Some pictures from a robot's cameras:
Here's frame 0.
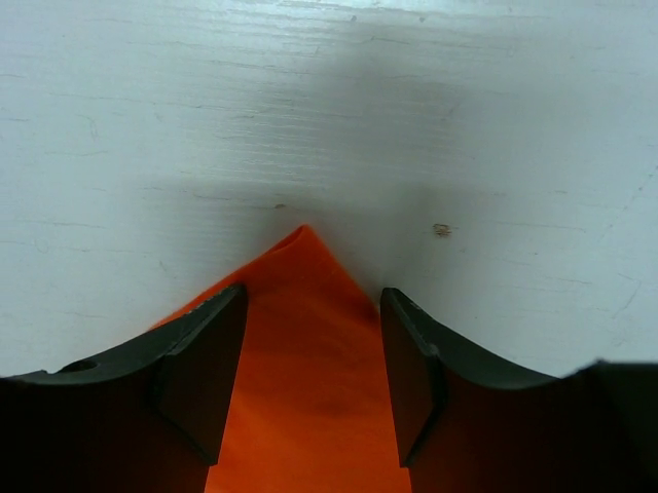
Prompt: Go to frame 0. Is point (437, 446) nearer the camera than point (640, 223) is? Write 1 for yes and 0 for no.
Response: 1

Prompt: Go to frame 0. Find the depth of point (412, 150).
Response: 0.121 metres

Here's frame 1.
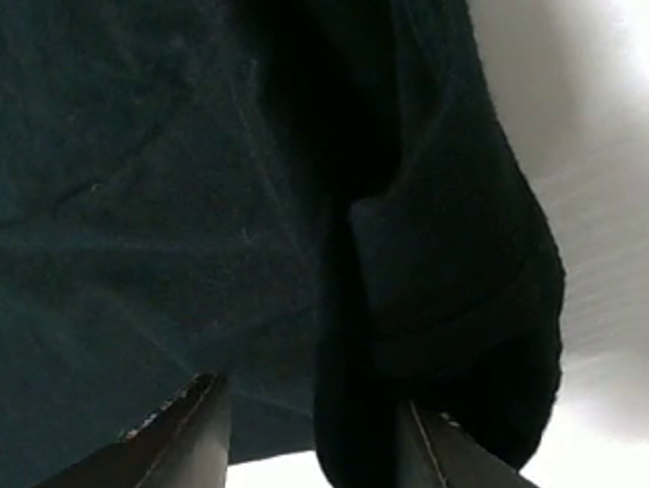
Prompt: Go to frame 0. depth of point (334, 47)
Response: 0.110 metres

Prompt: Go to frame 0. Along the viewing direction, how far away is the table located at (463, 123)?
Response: 0.117 metres

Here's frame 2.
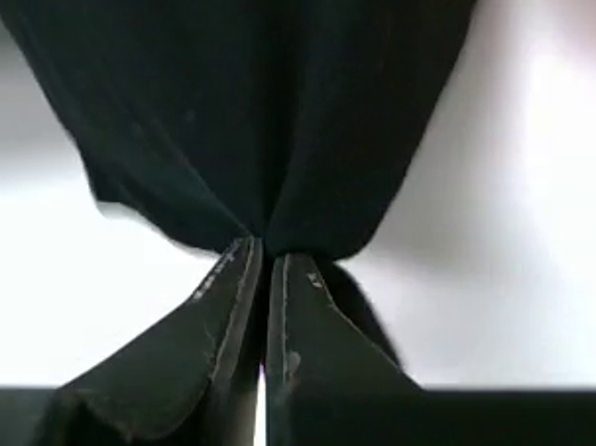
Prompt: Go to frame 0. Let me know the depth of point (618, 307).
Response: 0.141 metres

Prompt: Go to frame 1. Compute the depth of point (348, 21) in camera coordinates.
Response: 0.135 metres

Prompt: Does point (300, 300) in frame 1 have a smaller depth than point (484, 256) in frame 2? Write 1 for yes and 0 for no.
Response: 1

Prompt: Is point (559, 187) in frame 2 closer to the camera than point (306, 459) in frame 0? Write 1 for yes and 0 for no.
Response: 0

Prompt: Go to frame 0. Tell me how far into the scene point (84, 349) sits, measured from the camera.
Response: 0.165 metres

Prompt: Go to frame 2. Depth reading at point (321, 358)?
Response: 0.090 metres

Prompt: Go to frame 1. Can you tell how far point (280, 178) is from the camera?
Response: 0.148 metres

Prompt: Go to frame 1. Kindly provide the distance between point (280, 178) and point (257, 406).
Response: 0.077 metres

